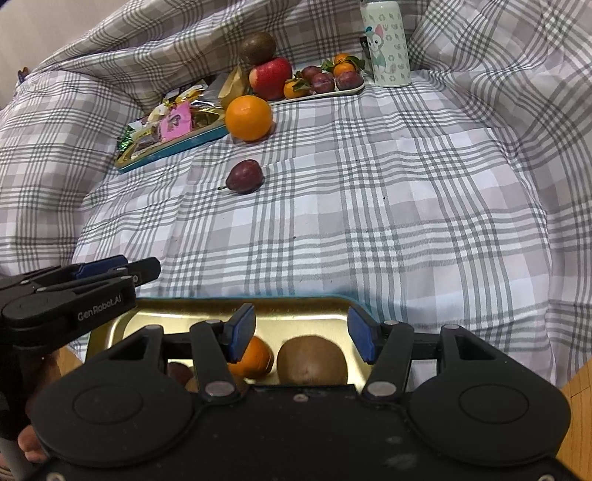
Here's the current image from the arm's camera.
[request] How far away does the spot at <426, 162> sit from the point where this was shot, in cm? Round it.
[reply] 28 cm
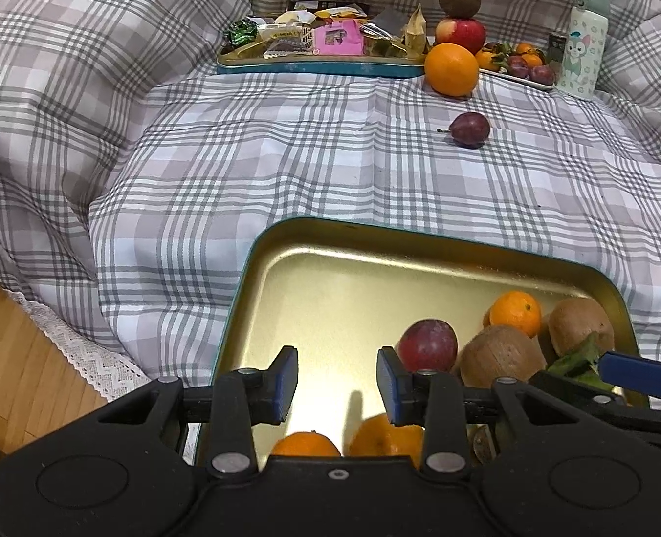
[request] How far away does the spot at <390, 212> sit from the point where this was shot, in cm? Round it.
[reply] 29 cm
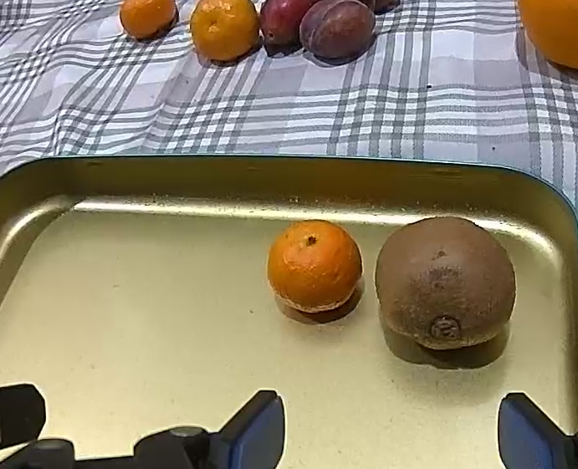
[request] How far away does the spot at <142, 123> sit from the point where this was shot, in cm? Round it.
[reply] 37 cm
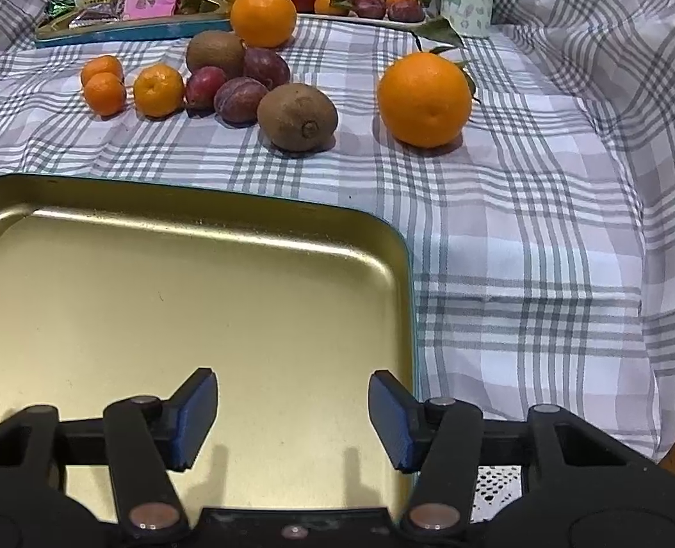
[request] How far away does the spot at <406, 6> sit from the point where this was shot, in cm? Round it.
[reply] 49 cm
